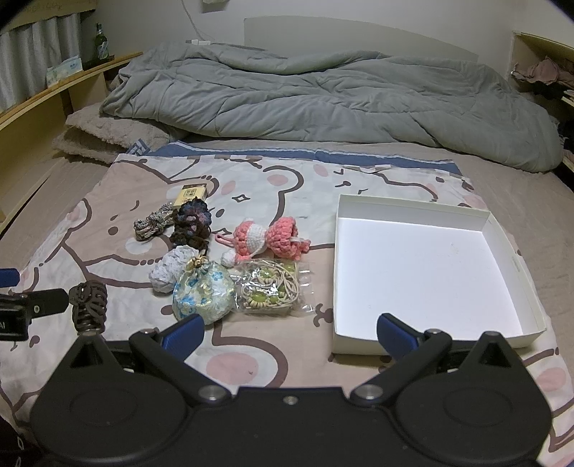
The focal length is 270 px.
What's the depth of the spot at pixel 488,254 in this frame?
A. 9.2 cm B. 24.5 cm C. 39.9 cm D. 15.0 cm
C
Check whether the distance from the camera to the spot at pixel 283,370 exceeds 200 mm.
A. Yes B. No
A
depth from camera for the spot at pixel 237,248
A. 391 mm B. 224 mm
A
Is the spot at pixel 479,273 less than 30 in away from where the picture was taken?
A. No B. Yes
B
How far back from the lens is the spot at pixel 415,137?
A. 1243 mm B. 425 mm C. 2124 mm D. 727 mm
D
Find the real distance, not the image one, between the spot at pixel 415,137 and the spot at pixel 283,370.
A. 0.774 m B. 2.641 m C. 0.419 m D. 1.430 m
A
